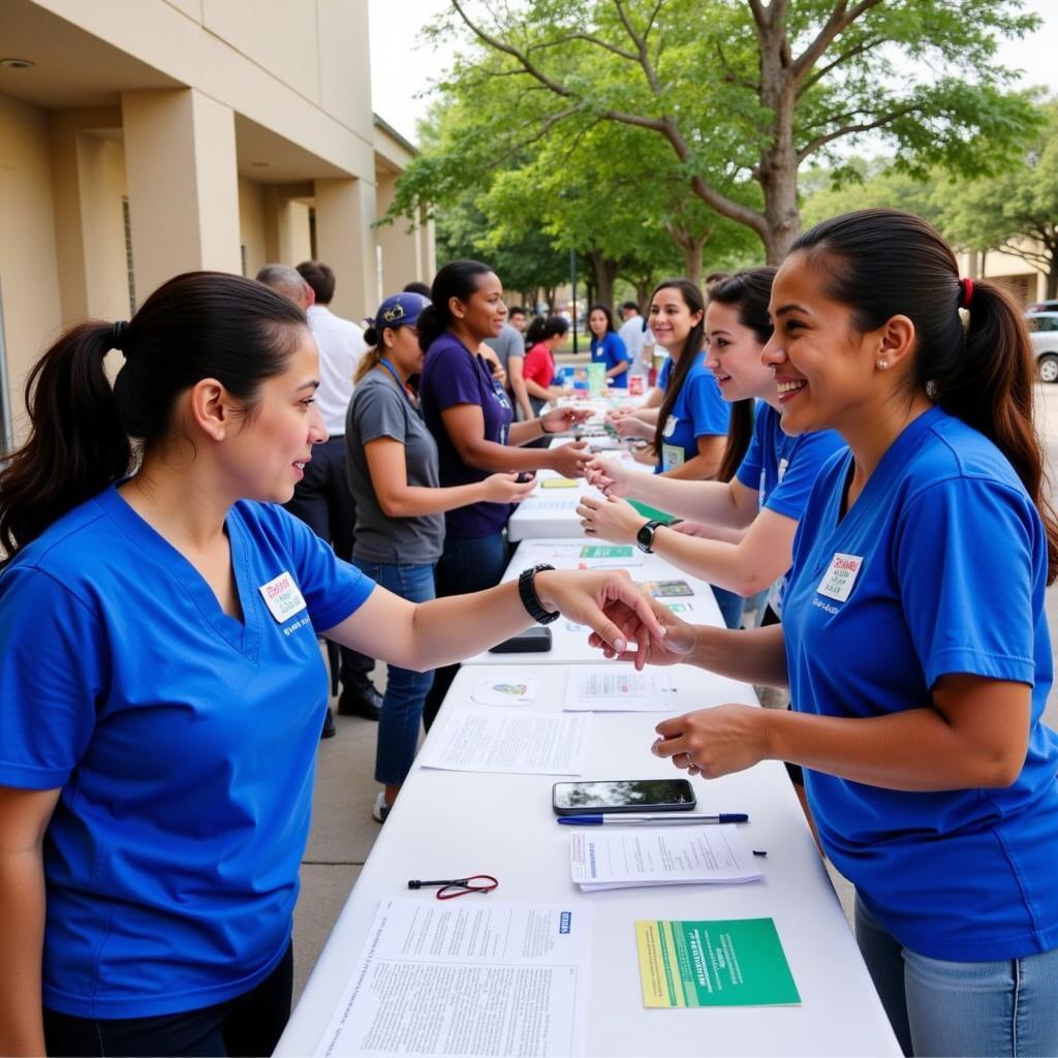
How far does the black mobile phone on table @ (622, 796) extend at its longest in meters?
0.14
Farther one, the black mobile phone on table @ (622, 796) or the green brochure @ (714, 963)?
black mobile phone on table
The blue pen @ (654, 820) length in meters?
0.18
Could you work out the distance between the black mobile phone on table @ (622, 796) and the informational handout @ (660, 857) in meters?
0.12
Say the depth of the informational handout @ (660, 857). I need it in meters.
1.37
